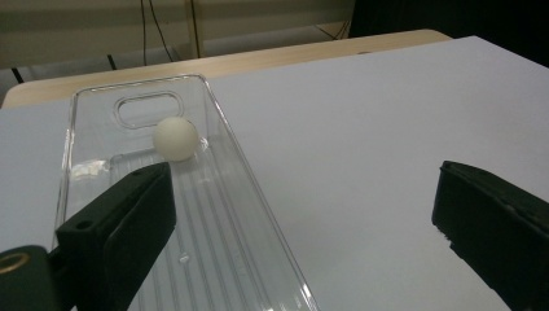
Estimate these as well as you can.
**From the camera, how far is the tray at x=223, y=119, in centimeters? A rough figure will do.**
20 cm

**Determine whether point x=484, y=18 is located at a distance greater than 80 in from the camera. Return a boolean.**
False

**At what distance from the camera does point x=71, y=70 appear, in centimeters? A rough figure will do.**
126 cm

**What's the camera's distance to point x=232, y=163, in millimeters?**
264 mm

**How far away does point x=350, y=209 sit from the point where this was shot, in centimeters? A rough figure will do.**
24 cm

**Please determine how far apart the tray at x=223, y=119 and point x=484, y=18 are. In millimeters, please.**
1054 mm

